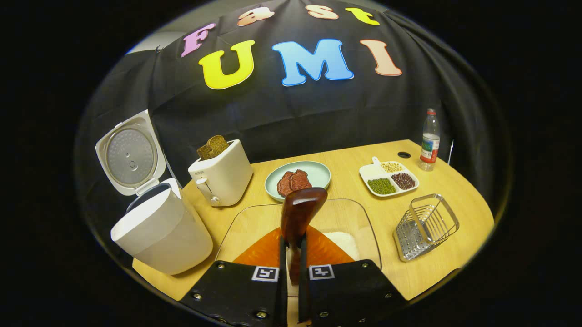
Camera-to-wooden spoon located at (x=298, y=215) range, in centimetres? Digits only.
=> 8.5
How far does the plate located at (x=318, y=175) sit from the toaster located at (x=223, y=177), in centimetres? Digits only.
=> 28.0
Quick sanity check: the plate located at (x=318, y=175) more than 60 cm out from the camera? Yes or no?
=> no
Could you estimate how far the spot at (x=285, y=174) is from the camera, in centimetres? Digits only.
=> 47.9
As seen in the photo, which lies farther from the camera: the spot at (x=368, y=186) or the spot at (x=363, y=216)?
=> spot at (x=368, y=186)
